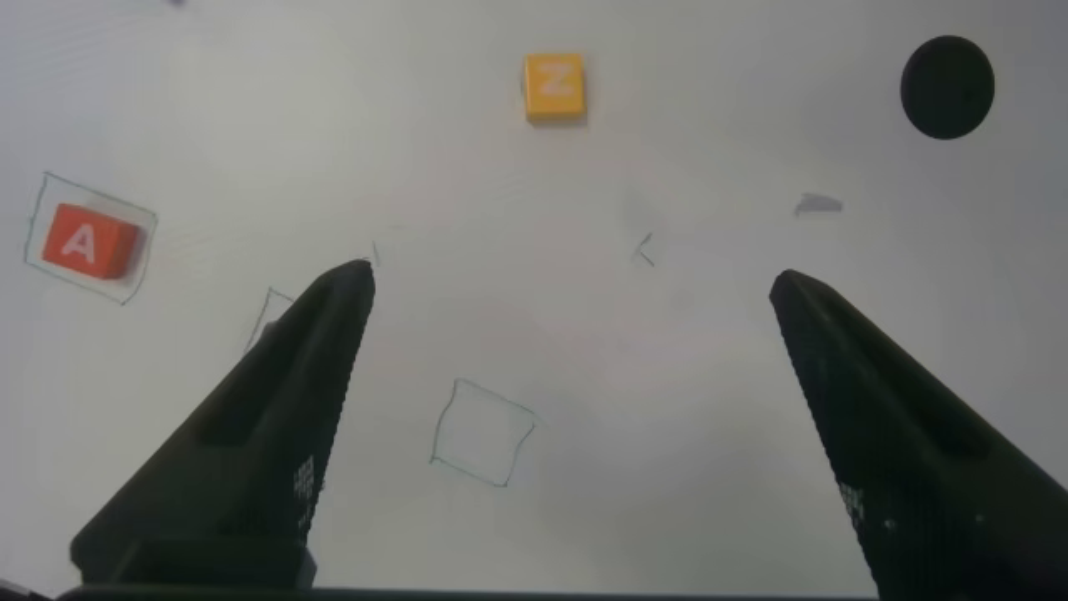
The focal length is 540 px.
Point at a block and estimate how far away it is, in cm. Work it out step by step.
Location: (90, 241)
Edge pixels: (80, 272), (99, 214)
Size in pixels = sqrt((99 - 80)^2 + (272 - 214)^2) = 61 px
Real size: about 3.0 cm
Depth = focal length * real size / size in pixels = 540 * 3.0 / 61 = 26.6 cm
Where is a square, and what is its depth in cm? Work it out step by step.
Location: (484, 424)
Edge pixels: (466, 474), (498, 395)
Size in pixels = sqrt((498 - 466)^2 + (474 - 395)^2) = 85 px
Real size: about 4.8 cm
Depth = focal length * real size / size in pixels = 540 * 4.8 / 85 = 30.5 cm
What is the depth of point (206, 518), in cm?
6.6
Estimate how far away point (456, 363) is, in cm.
29.9
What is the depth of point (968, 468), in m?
0.075
